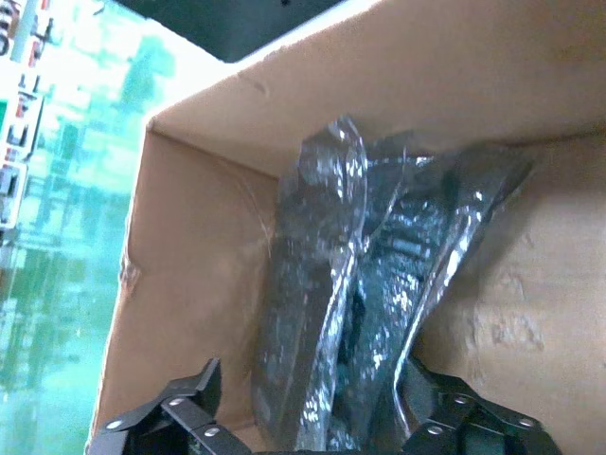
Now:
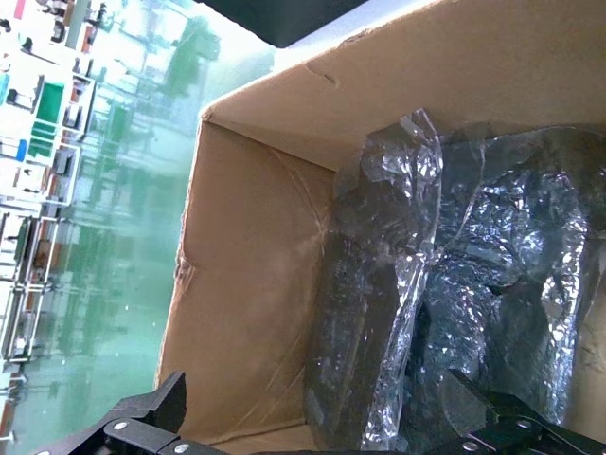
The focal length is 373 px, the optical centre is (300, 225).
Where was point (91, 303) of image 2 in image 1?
[38, 332]
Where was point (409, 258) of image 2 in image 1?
[341, 250]
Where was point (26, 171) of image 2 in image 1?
out of view
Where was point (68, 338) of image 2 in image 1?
[11, 372]
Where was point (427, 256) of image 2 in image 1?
[356, 246]
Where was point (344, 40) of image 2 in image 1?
[271, 52]
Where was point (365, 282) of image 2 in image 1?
[305, 277]
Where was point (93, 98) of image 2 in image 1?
[40, 114]
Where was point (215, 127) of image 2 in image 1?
[159, 136]
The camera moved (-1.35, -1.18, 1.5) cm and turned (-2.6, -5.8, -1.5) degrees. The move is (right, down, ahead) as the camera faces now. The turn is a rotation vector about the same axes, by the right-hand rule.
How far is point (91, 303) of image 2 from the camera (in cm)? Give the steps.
In image 1: (38, 332)
Lens distortion: small
Corrected for the turn = (38, 332) rotated by (2.6, 5.8, 1.5) degrees = (91, 302)
Shift in y = 302 − 303 = -1 px, too small to triangulate
Depth ≈ 387.0 cm
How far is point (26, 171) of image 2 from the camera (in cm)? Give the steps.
In image 1: out of view, so can't triangulate
Depth ≈ 511.2 cm
